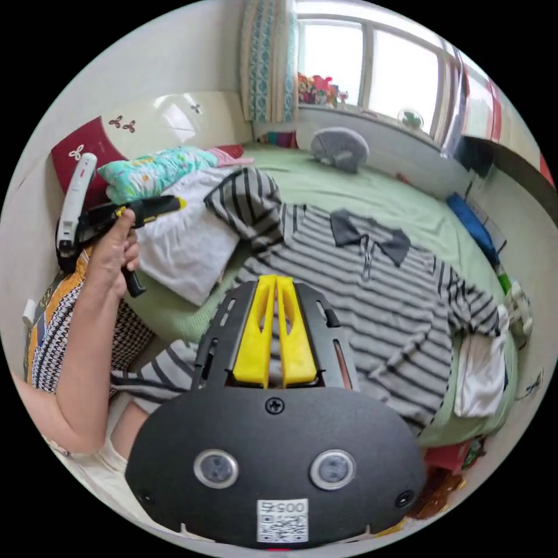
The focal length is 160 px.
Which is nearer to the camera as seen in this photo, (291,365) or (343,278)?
(291,365)

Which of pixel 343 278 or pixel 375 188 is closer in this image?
pixel 343 278

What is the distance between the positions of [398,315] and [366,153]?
3.404ft

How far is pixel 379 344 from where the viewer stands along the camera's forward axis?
0.825 ft

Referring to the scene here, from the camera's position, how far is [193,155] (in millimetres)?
520

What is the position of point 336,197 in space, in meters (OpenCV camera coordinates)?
(0.218, -0.334, 0.561)

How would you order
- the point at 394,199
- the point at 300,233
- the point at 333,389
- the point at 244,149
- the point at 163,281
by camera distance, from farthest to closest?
the point at 244,149, the point at 394,199, the point at 300,233, the point at 163,281, the point at 333,389

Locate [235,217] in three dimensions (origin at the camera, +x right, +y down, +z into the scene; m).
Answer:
(-0.103, -0.148, 0.336)

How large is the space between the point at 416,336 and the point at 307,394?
1.053 feet

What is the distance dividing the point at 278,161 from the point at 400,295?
101.8cm

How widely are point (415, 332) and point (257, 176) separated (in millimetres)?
499

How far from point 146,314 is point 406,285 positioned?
639 mm

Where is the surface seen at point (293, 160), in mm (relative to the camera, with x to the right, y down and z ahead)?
(84, -810, 892)

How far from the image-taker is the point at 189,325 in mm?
289

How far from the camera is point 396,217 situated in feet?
1.697

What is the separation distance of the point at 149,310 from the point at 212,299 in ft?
0.613

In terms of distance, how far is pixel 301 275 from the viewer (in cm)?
34.6

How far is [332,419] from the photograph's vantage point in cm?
4.0

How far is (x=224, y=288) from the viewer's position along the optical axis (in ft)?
1.066

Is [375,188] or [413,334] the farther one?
[375,188]

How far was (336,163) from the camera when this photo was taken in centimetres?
85.4

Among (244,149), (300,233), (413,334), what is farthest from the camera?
(244,149)

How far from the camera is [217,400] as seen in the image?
0.146 feet
